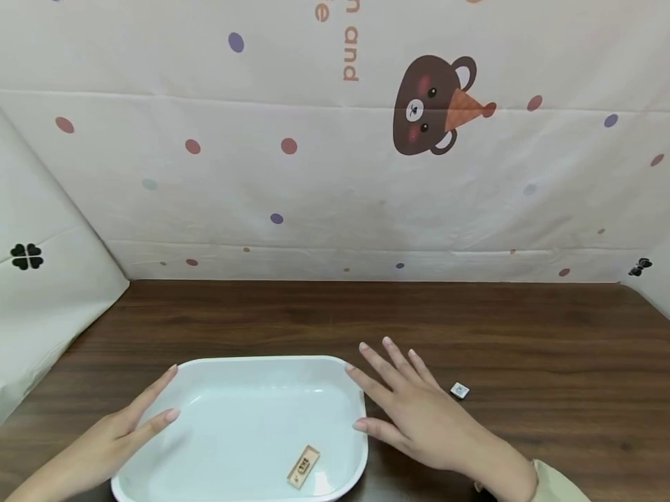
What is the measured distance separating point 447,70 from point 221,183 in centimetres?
32.3

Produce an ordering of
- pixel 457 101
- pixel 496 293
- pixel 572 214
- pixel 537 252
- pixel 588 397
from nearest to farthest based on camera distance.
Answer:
1. pixel 457 101
2. pixel 588 397
3. pixel 572 214
4. pixel 537 252
5. pixel 496 293

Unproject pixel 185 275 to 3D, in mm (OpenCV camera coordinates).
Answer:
(-281, 51, 628)

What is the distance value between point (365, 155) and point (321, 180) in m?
0.072

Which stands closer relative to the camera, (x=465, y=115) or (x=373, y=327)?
(x=465, y=115)

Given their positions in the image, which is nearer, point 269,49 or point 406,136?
point 269,49

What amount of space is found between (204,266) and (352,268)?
0.272m

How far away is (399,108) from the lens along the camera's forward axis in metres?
0.370

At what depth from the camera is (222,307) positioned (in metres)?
0.585

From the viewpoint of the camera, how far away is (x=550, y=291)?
2.042 feet

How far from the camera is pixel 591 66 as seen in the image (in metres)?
0.353

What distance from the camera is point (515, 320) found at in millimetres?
550

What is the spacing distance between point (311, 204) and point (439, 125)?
0.211 m

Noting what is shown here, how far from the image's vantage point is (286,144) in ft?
1.321

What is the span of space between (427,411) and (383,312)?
0.273 m

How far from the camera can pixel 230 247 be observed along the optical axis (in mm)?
562

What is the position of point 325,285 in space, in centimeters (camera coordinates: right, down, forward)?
(-1.8, 7.6, 64.7)

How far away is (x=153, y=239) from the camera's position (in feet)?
1.810

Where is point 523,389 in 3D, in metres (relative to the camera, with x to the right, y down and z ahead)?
(0.261, 0.213, 0.433)

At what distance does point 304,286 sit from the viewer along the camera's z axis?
0.642 meters

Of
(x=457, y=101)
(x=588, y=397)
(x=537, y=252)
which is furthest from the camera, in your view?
(x=537, y=252)

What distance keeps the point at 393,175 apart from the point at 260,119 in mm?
186
